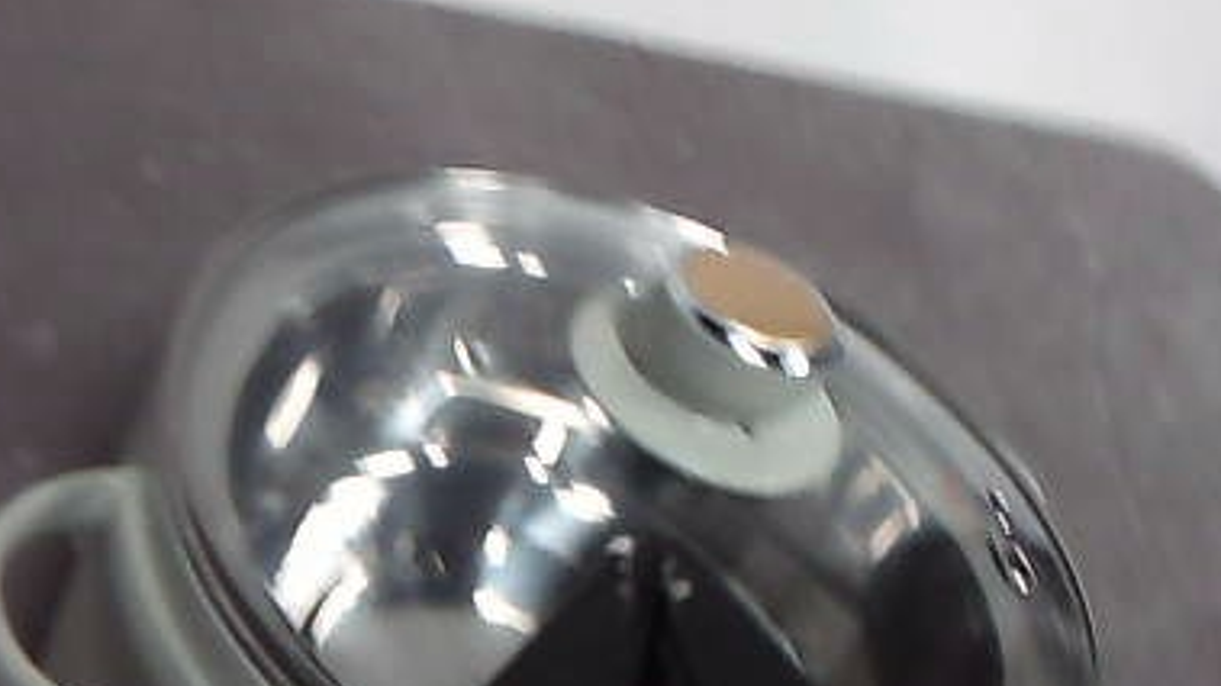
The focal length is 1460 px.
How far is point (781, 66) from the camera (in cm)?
98.1
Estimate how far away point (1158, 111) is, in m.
1.184
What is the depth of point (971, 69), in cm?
107.5
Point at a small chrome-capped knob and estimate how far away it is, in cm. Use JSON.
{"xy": [707, 365], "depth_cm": 31.5}
